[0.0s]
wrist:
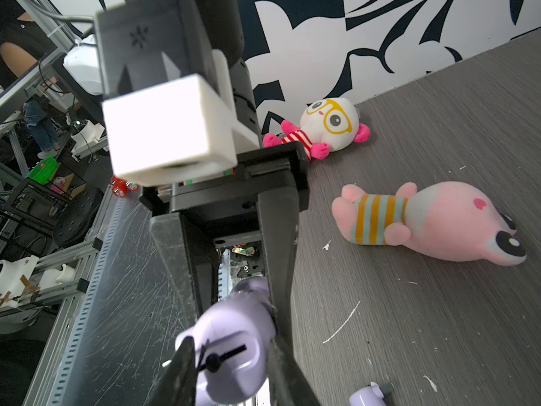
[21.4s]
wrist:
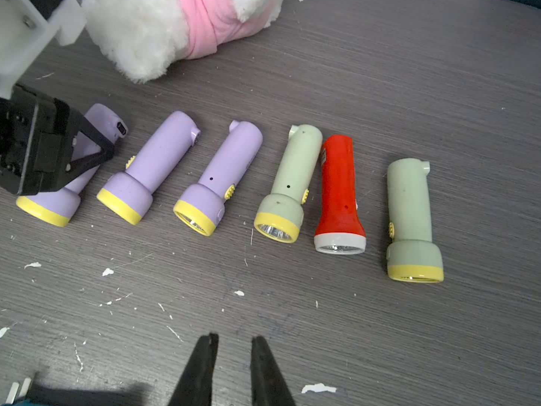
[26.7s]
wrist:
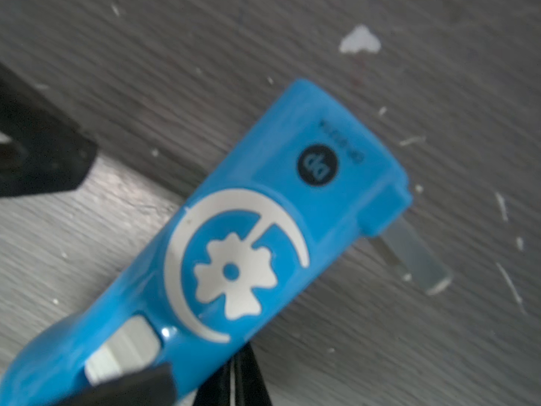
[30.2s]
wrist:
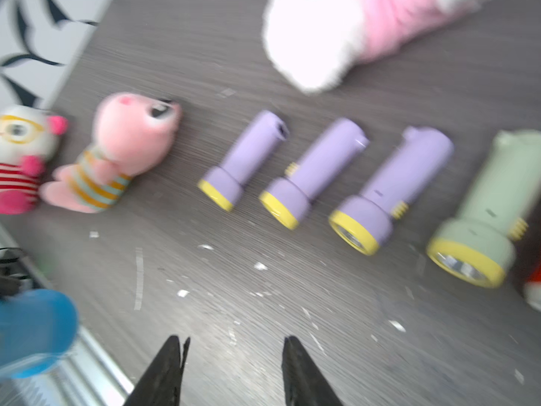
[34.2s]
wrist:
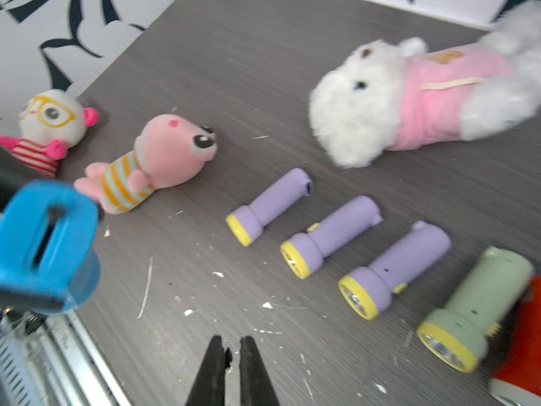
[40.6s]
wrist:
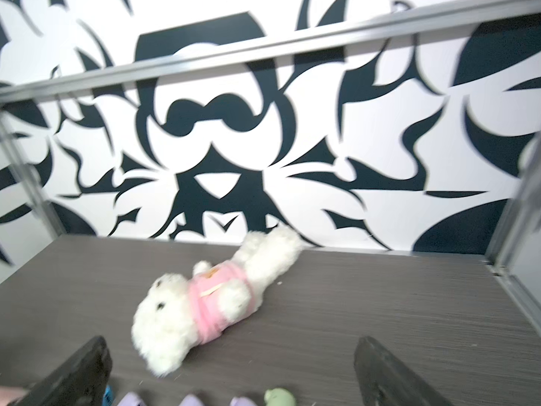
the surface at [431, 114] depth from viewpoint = 0.480 m.
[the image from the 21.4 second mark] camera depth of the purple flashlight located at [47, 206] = 0.210 m.
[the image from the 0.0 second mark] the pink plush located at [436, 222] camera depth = 0.337 m.
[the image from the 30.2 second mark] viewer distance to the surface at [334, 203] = 0.287 m.
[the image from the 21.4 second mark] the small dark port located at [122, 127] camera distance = 0.262 m.
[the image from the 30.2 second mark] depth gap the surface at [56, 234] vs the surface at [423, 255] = 0.141 m.
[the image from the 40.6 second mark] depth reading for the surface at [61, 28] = 0.474 m.
